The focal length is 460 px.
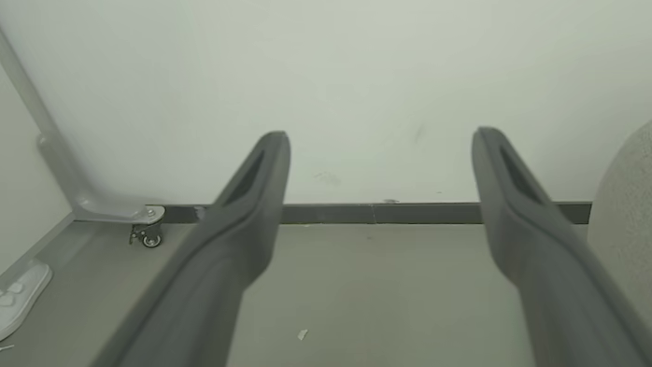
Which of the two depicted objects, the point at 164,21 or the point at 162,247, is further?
the point at 162,247

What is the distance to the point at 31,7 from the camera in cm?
73.9

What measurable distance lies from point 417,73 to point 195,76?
1.165 ft

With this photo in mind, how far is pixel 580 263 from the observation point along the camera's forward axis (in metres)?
0.070

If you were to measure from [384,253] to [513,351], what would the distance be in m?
0.249

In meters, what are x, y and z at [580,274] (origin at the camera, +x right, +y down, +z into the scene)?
(0.038, 0.014, 0.068)

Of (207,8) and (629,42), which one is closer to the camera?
(629,42)

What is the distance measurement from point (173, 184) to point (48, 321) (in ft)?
0.996

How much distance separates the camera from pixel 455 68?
0.613m

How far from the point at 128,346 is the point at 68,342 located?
0.854m

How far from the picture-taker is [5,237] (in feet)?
2.713

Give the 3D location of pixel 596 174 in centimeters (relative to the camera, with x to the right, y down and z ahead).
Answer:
(40.0, -1.3, 65.9)

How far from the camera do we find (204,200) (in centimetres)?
91.6

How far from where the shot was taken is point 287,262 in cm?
81.1

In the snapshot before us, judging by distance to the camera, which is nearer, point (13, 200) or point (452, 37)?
point (452, 37)

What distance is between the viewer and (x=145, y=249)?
3.060ft

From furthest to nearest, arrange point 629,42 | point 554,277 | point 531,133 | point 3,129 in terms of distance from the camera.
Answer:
1. point 3,129
2. point 531,133
3. point 629,42
4. point 554,277

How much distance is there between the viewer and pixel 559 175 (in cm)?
67.7

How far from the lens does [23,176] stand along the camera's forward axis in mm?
852

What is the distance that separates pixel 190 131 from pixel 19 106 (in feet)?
1.029

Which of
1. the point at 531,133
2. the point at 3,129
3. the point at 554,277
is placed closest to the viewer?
the point at 554,277

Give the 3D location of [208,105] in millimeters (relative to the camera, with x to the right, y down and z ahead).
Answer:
(-194, -130, 769)

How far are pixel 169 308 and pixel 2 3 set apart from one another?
909mm
